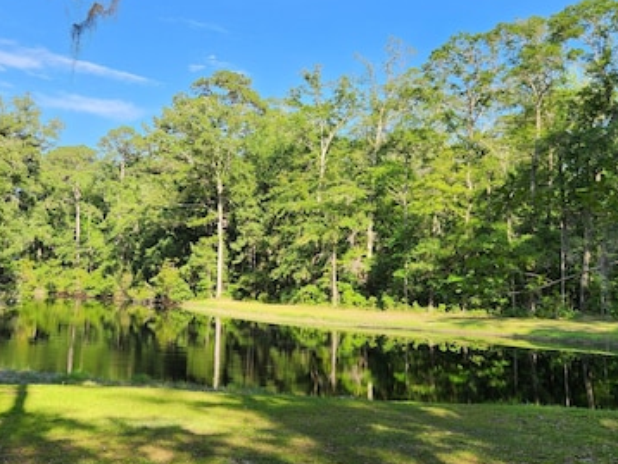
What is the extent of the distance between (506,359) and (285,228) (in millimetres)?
29020

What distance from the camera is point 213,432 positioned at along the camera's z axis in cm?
882

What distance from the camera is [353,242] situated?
51.8m

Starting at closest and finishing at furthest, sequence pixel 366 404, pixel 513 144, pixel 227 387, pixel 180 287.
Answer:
pixel 366 404 → pixel 227 387 → pixel 513 144 → pixel 180 287

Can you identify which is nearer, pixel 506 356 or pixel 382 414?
pixel 382 414

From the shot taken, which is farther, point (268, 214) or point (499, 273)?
point (268, 214)

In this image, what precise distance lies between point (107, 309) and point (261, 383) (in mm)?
33993

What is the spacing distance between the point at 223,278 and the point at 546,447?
5062 cm

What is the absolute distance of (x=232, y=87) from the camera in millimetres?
67891

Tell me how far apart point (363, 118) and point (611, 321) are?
25.5 meters

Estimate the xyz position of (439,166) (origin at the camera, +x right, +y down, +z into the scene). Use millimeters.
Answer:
(9326, -4878, 45470)

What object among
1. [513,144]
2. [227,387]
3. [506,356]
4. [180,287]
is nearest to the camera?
[227,387]

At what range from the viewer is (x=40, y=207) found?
206 feet

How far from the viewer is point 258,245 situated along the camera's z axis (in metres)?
58.4

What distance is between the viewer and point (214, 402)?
12157 millimetres

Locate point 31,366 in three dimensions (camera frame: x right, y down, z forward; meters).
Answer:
(-9.72, 4.73, 20.24)

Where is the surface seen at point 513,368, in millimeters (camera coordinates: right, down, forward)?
(7602, 5117, 24411)

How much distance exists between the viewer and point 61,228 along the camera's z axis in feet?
220

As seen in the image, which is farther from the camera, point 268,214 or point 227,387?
point 268,214

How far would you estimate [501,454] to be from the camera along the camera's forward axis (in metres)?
8.29

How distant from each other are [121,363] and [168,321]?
60.9ft

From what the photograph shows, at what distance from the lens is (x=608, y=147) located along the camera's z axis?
3477 centimetres

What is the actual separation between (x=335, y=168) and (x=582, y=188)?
1684 inches
